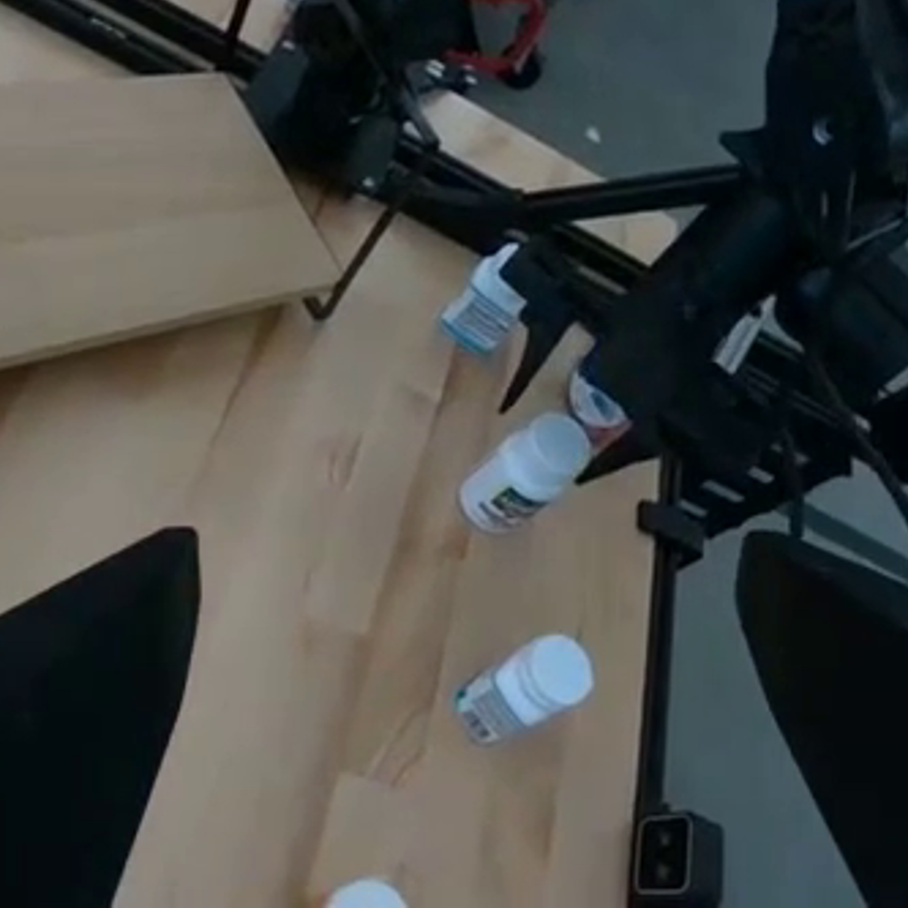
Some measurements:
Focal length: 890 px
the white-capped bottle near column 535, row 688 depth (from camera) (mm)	481
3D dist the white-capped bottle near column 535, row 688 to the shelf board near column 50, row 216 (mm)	396
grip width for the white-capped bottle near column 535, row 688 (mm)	39
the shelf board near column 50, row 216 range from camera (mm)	532
